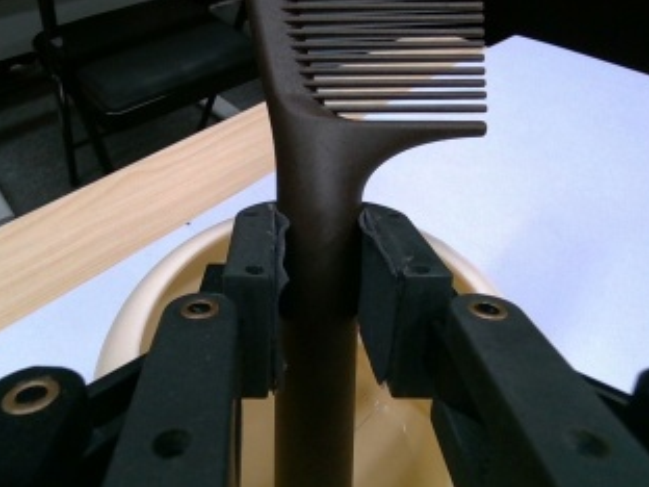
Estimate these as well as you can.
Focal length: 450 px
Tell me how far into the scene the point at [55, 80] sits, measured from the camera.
about 80.4 cm
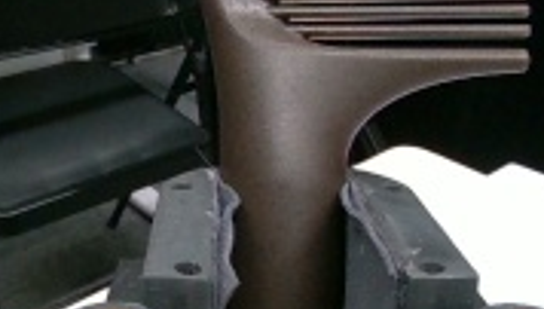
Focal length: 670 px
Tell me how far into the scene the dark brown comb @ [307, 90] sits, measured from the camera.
about 9.8 cm
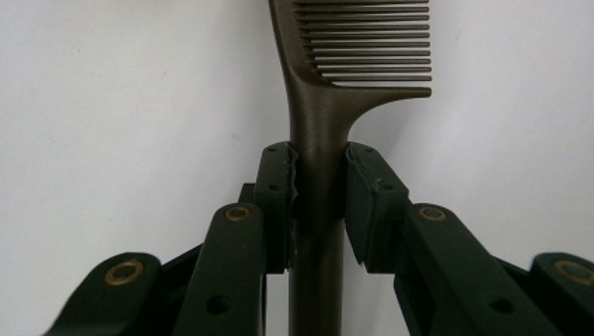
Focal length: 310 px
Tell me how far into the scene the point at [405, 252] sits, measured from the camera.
about 7.4 cm
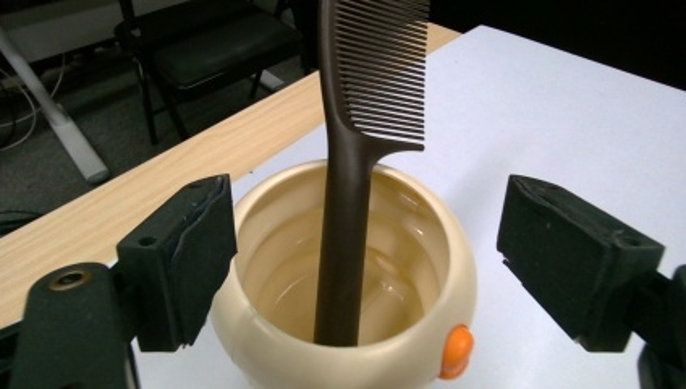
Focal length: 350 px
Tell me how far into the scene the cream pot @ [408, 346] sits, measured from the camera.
about 10.6 cm
